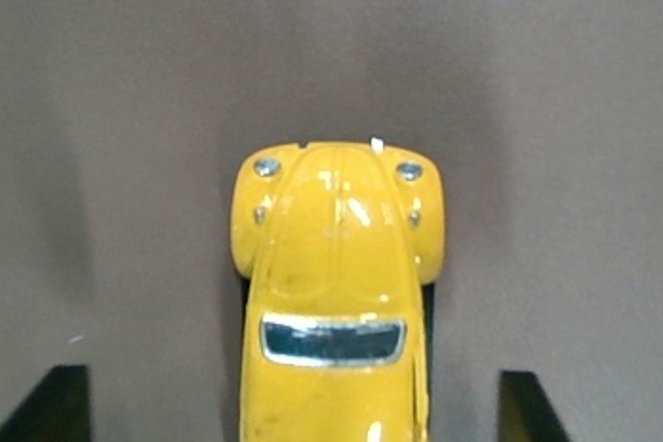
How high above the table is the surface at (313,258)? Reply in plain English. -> It's 2.4 cm up.
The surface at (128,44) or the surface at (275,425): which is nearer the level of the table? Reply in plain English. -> It's the surface at (128,44).
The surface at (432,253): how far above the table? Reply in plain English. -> It's 1.7 cm up.
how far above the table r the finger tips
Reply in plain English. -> I'd estimate 2.0 cm.
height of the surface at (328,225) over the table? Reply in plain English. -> Its height is 2.3 cm.
